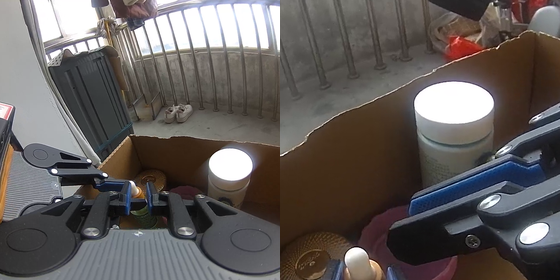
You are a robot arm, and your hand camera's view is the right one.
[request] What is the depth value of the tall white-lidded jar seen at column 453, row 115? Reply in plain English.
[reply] Depth: 18.9 cm.
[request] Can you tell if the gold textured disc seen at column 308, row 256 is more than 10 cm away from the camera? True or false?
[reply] True
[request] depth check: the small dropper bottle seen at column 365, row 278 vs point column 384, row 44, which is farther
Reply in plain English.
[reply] Probably point column 384, row 44.
